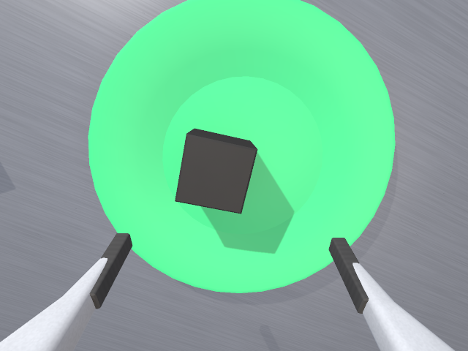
Prompt: is the cube more right than the gripper fingers
Return a boolean.
Response: false

Prompt: I want to touch the plate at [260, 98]. How should I move, in my own frame, in inches?
Response: right by 0.9 inches / up by 1.8 inches / forward by 4.5 inches

Prompt: What move in the gripper's own frame would carry the fingertips to the point at [264, 46], in inches?
Response: right by 0.9 inches / up by 3.3 inches / forward by 4.6 inches

Prompt: to point at the point at [1, 69] how must the gripper move in left right and up down
Measure in inches.
Response: left by 7.0 inches / up by 2.7 inches

Prompt: how much do we shift the wrist sideways to center the fingers on the point at [371, 224]
Measure in inches.
Response: right by 5.4 inches

